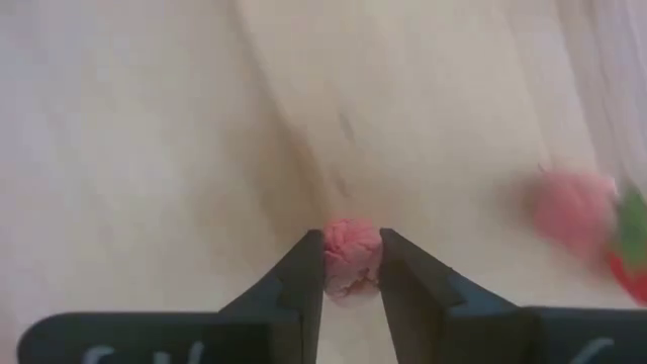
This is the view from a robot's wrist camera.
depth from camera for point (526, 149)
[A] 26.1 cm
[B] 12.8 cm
B
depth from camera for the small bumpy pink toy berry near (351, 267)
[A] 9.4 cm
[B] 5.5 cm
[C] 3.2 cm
A
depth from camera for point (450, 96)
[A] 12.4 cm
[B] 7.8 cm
A
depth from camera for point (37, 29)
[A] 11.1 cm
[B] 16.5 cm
A
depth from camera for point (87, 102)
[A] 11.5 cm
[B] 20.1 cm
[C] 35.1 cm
A
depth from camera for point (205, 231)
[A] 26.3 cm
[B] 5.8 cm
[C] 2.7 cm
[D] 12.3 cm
D
